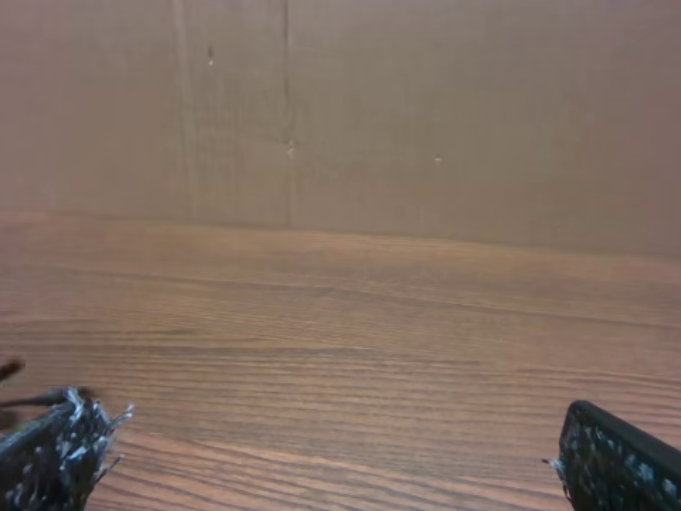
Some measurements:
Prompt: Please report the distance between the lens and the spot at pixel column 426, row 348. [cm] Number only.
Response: 41.3

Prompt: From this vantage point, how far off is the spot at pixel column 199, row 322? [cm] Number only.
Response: 44.6

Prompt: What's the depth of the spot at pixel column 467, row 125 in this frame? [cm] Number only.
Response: 56.6

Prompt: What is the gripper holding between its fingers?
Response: Nothing

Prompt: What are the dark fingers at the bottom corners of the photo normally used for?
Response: Gripping and picking things up

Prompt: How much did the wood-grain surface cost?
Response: I can't tell the cost of the wood-grain surface from a photo.

